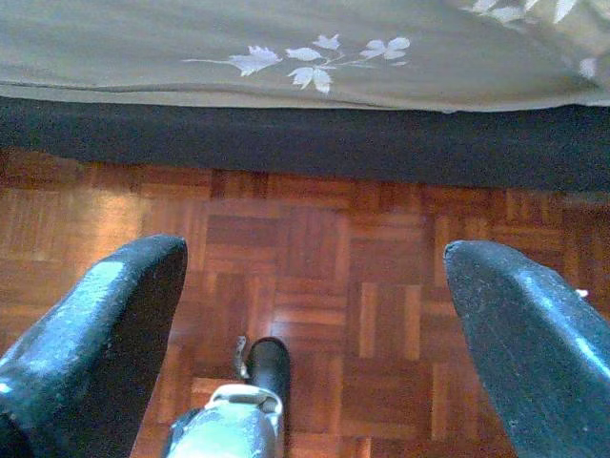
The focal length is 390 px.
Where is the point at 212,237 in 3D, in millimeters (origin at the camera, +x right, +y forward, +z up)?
(-172, 688, -18)

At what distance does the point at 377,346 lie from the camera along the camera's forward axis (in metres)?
0.66

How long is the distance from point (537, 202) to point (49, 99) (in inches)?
30.81

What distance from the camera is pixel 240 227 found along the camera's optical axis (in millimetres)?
687

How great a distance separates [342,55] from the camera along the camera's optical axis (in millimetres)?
371

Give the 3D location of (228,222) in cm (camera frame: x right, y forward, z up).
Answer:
(-14.3, 69.0, 0.7)

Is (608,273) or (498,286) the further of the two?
(608,273)

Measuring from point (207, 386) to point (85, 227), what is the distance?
361 millimetres

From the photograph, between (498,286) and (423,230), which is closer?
(498,286)

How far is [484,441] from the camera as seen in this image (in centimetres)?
63.0

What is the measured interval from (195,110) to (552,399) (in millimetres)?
492

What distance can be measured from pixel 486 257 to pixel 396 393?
24.92 inches

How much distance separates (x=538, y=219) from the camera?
687 mm

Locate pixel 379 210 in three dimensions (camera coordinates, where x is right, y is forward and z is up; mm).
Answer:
(131, 691, 30)

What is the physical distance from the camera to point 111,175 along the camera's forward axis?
2.307ft

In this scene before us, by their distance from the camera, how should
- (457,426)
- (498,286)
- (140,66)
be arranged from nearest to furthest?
(498,286) < (140,66) < (457,426)

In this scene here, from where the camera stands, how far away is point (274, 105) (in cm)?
46.2

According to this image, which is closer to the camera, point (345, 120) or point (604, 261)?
point (345, 120)

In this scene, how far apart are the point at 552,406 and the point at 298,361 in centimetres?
62.7

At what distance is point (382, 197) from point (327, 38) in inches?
15.13

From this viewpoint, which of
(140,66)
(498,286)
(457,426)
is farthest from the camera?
(457,426)

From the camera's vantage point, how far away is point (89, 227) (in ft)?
2.27

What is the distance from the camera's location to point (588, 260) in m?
0.68
